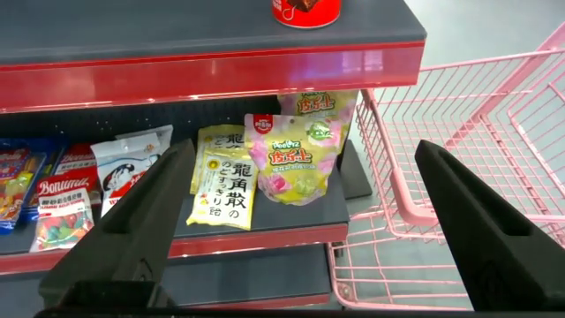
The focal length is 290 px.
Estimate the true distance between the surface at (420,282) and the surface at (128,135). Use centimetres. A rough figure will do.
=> 101 centimetres
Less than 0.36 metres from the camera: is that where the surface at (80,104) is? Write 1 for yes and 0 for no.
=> 1
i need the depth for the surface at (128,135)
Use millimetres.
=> 700 millimetres
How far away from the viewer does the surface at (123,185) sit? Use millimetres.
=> 607 millimetres
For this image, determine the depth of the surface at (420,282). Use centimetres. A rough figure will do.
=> 98 centimetres
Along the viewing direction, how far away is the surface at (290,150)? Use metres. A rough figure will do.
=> 0.54 metres
